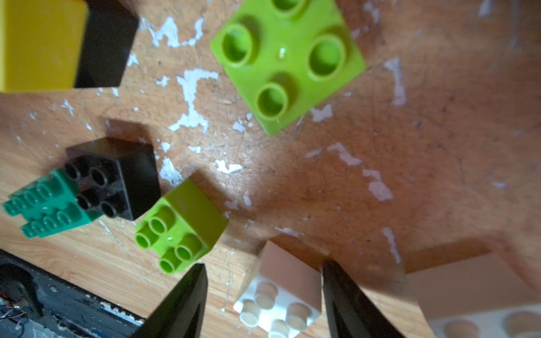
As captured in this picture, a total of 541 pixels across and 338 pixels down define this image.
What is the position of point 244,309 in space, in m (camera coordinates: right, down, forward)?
(-0.010, 0.063, 0.089)

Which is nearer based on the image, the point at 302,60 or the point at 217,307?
the point at 302,60

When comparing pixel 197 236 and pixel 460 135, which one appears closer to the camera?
pixel 460 135

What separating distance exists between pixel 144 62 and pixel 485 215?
0.145 m

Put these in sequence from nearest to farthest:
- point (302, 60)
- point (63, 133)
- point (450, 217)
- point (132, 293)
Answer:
point (302, 60) < point (450, 217) < point (63, 133) < point (132, 293)

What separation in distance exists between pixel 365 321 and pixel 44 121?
0.617 ft

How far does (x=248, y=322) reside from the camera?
0.089 metres

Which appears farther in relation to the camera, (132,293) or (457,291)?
(132,293)

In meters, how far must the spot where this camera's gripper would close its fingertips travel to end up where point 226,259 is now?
0.030

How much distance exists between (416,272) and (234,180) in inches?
3.56

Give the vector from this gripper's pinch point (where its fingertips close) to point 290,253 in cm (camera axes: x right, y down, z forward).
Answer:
(1.3, -0.8, 0.3)

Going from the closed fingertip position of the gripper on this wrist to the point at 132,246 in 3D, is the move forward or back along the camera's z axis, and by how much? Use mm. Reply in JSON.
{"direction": "forward", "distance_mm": 40}

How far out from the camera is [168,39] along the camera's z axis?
0.252 ft

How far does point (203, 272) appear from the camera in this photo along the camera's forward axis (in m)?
0.096

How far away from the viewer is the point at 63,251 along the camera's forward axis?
0.549ft

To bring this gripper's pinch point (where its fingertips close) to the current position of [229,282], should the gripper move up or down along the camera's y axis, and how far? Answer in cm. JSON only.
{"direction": "down", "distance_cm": 1.9}

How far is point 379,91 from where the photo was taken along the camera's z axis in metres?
0.064

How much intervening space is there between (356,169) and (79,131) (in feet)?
0.487

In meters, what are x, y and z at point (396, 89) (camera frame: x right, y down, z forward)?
(0.043, -0.023, 0.062)

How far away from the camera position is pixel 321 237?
0.090 meters

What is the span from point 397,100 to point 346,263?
0.231 feet

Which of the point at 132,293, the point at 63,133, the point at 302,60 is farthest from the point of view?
the point at 132,293

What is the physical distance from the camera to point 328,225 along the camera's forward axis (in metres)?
0.087

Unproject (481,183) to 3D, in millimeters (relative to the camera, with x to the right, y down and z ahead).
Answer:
(75, 6, 65)

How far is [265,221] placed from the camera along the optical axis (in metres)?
0.096

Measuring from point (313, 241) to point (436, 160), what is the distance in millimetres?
57

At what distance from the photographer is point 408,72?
0.060 m
